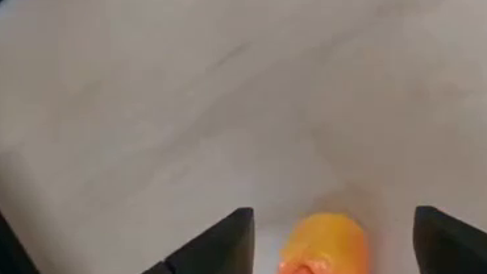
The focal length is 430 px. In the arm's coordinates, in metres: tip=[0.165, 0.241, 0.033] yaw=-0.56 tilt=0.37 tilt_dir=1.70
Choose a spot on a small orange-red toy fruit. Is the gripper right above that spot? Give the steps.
Small orange-red toy fruit: pixel (327, 264)
Going straight down, the gripper lands at: (347, 199)
Error right in the picture: about -0.003 m
Error up in the picture: about -0.015 m
Picture right, in the arm's axes = (cos(yaw), sin(yaw)) = (cos(-0.56), sin(-0.56)) = (0.847, -0.531)
Picture up, in the arm's axes = (-sin(yaw), cos(yaw)) = (0.531, 0.847)
Move = error right * picture right + error up * picture up = -0.003 * (0.847, -0.531) + (-0.015) * (0.531, 0.847) = (-0.011, -0.011) m
New position = tip + move = (0.165, 0.241) + (-0.011, -0.011) = (0.154, 0.230) m
Length of the move = sqrt((-0.011)^2 + (-0.011)^2) = 0.016 m
Lined up (within 0.02 m)? 0.016 < 0.02, so yes
